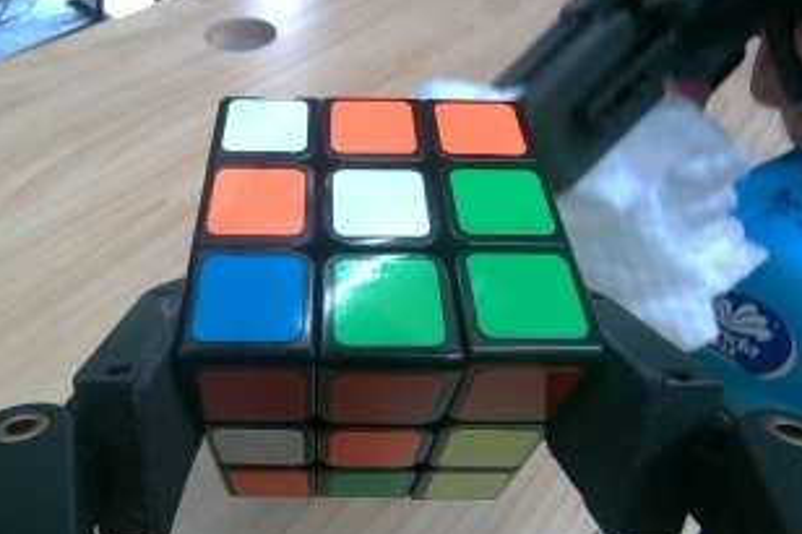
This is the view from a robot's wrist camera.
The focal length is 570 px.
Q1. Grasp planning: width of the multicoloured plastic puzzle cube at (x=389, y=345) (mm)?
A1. 49 mm

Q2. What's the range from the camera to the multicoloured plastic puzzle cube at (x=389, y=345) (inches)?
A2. 2.6 in

